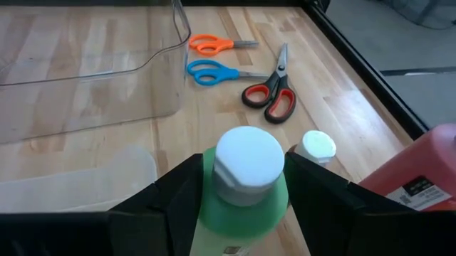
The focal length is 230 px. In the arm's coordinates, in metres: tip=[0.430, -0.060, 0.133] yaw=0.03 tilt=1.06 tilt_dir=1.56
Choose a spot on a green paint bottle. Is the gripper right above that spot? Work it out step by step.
Green paint bottle: pixel (245, 209)
Going straight down, the gripper lands at: (249, 166)
Offset right in the image ~ -0.003 m
Offset up in the image ~ -0.019 m
Image right, in the arm's axes = (cos(yaw), sin(yaw)) = (cos(0.03), sin(0.03)) = (1.000, 0.030)
Image up, in the arm's axes = (-sin(yaw), cos(yaw)) = (-0.030, 1.000)
Move = offset right * image right + offset up * image up = -0.003 * (1.000, 0.030) + (-0.019) * (-0.030, 1.000) = (-0.002, -0.019) m
Goal = tip + move = (0.430, -0.060) + (-0.002, -0.019) = (0.428, -0.079) m
Length of the move = sqrt((-0.002)**2 + (-0.019)**2) = 0.019 m
Lined up (within 0.02 m)? 0.019 < 0.02, so yes
